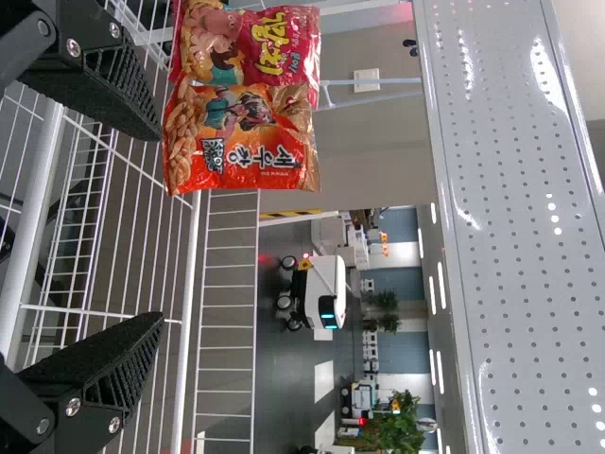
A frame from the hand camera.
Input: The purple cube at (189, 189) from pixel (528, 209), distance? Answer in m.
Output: not in the image
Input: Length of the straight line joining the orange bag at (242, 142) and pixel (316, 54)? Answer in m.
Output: roughly 0.190 m
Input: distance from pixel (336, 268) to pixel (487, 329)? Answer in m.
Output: roughly 3.441 m
